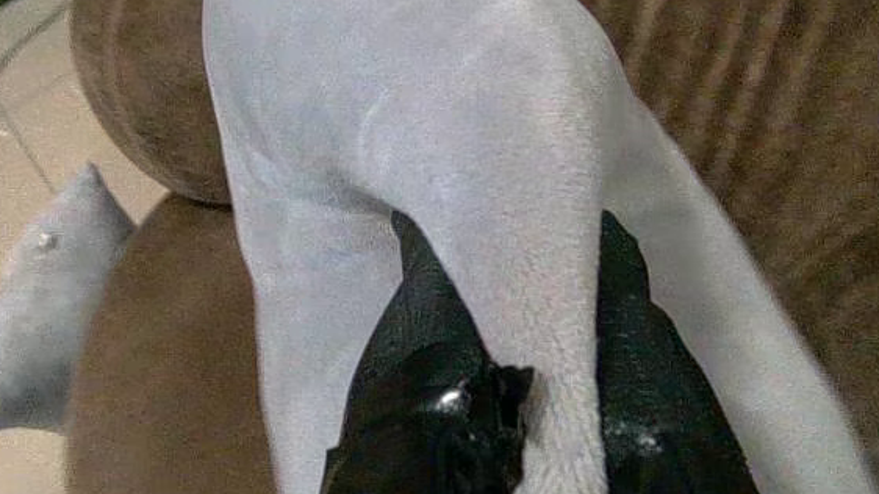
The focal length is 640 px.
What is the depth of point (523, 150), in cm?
6.4
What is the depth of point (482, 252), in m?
0.061
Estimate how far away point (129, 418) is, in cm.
51.1
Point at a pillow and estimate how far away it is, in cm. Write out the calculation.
Position in the image: (47, 299)
Endpoints: (2, 429), (96, 169)
Size in pixels = √((96 - 2)² + (429 - 169)²) = 276 px
True size ≈ 27.5 cm
Distance from the camera = focal length × true size / size in pixels = 640 × 27.5 / 276 = 63.8 cm
